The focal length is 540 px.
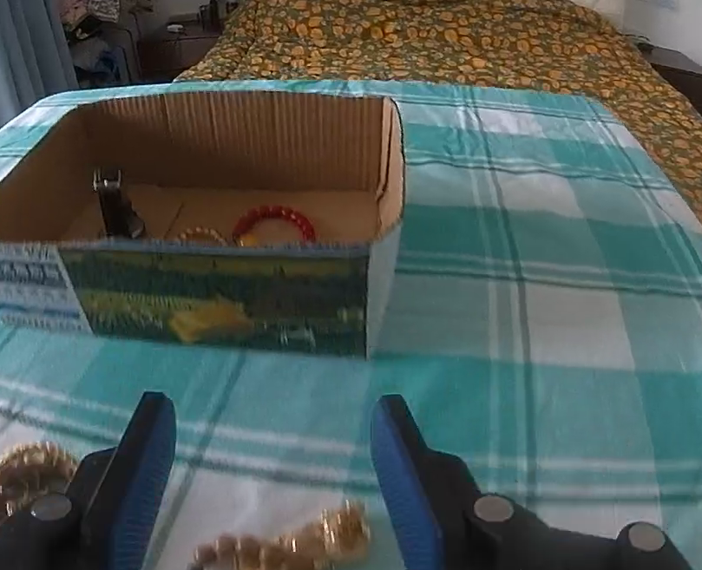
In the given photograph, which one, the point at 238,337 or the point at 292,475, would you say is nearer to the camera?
the point at 292,475

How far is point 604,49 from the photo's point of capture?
180.3 centimetres

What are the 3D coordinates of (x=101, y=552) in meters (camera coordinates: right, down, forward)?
(-0.037, 0.043, 0.069)

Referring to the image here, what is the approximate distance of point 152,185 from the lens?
477mm

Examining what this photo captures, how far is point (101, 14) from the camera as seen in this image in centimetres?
191.7

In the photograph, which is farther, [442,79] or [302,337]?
[442,79]

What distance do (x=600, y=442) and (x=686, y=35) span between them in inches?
109.75

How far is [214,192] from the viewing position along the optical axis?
18.54 inches

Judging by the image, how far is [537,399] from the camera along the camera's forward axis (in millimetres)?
301

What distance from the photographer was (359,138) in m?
0.437

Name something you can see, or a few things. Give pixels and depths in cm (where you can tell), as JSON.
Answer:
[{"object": "red bracelet", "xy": [275, 223]}, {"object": "watch", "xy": [116, 201], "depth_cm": 36.7}, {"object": "bead string", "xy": [297, 566]}, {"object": "coiled bracelet", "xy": [15, 479]}, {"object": "pale bead bracelet", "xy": [203, 236]}]

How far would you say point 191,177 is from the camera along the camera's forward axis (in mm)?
471

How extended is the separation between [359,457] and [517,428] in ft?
0.300

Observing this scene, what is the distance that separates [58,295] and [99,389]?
2.70 inches

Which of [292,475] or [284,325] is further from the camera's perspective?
[284,325]

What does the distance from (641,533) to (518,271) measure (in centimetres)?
33.0

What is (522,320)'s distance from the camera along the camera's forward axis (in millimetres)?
352

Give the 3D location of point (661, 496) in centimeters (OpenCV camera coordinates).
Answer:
(17.7, 11.7, 24.4)
